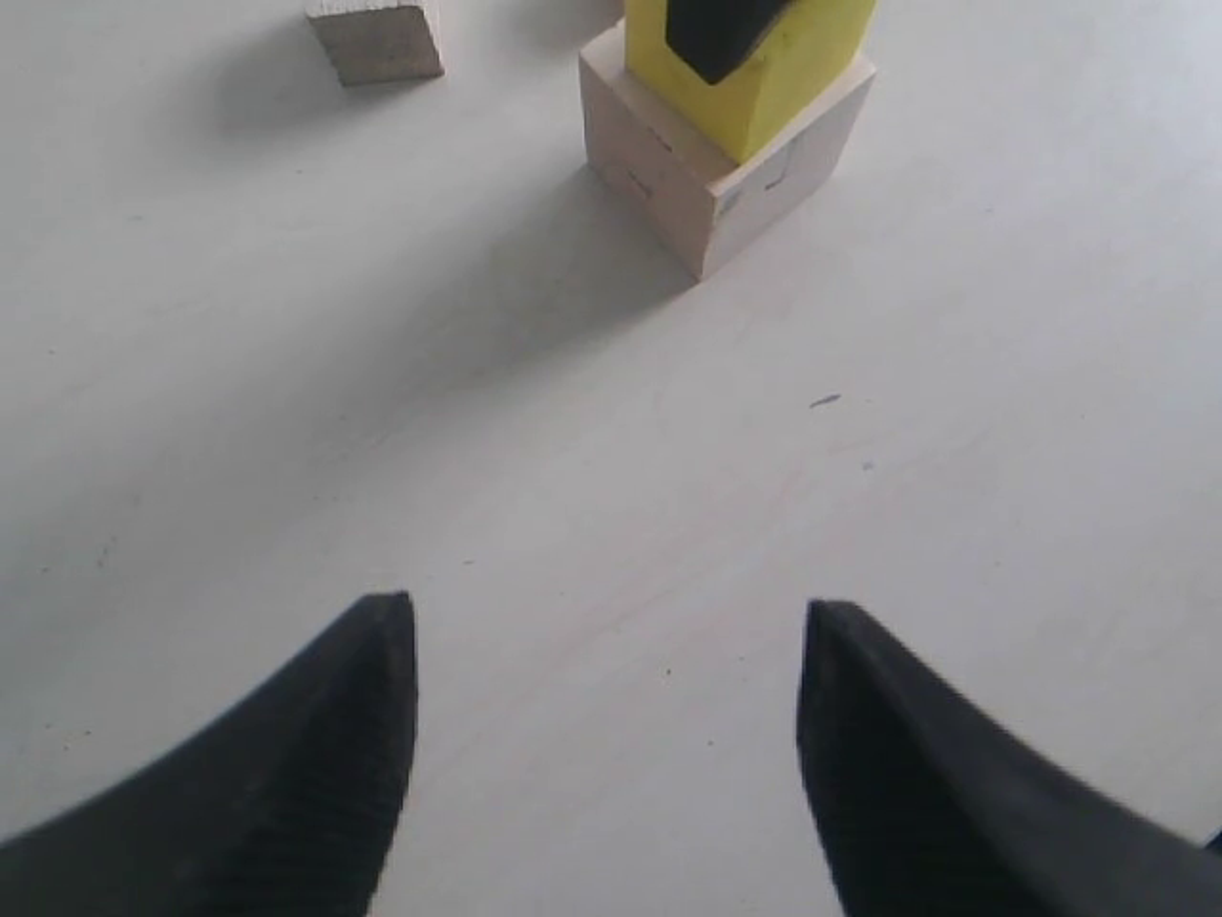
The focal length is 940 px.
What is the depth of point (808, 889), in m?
0.353
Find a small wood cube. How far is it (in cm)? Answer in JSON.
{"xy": [375, 39], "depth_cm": 41.4}
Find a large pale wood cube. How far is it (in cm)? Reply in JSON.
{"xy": [711, 205], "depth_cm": 34.7}
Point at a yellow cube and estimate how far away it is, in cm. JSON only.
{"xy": [812, 42], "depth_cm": 30.2}
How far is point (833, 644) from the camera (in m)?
0.104
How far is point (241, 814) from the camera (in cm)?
7.0
